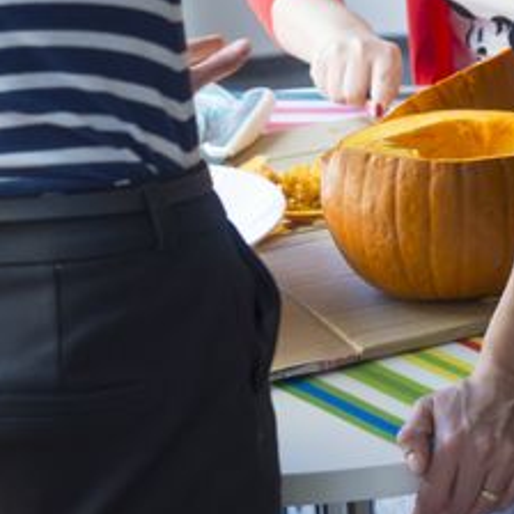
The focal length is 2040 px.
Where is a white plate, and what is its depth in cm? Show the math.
Position in the image: (248, 200)
Edge pixels: (216, 166), (271, 228)
Apparent size = sqrt((271 - 216)^2 + (228 - 166)^2) = 83 px
Physical size: about 9.6 cm
Depth = focal length * physical size / apparent size = 2040 * 9.6 / 83 = 236.0 cm
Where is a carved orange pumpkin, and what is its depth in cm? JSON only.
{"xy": [437, 191], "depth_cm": 211.5}
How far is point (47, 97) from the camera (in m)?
1.723
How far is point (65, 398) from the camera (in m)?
1.716
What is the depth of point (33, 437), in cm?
171.7
